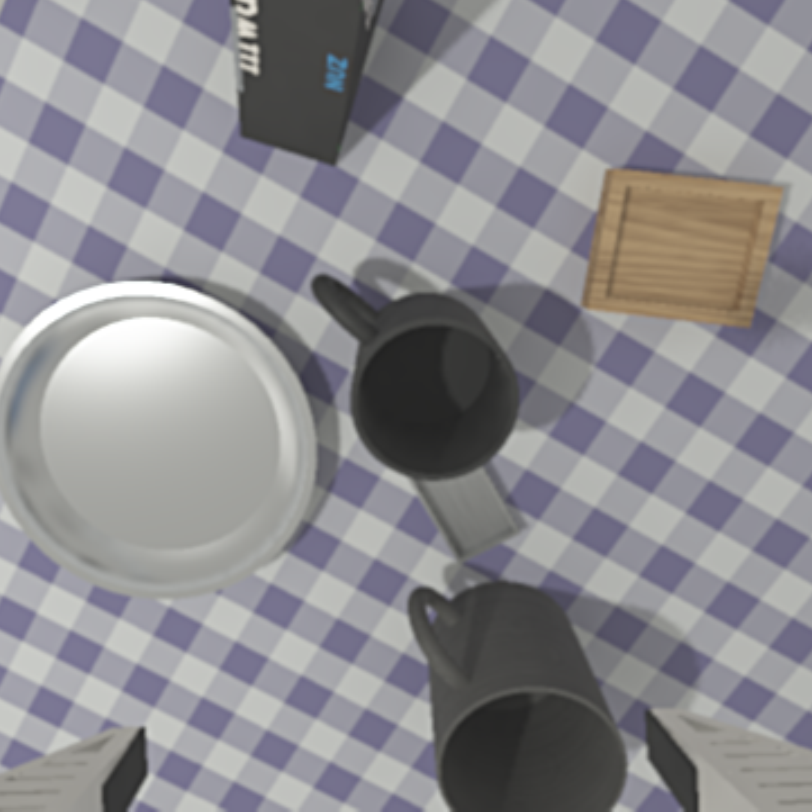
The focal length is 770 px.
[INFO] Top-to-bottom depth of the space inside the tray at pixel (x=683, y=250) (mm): 8 millimeters
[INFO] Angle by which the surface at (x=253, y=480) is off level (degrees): 0 deg
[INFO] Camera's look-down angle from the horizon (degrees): 74 deg
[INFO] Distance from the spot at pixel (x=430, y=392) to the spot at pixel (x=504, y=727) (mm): 200 millimeters
